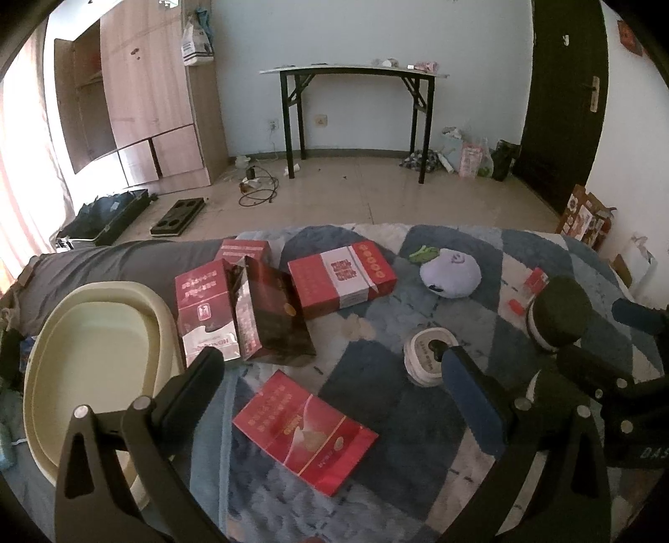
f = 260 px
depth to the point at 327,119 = 1.384 m
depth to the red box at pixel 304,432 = 0.132 m
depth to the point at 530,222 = 1.039 m
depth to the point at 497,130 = 1.267 m
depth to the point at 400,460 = 0.129 m
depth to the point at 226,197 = 1.206 m
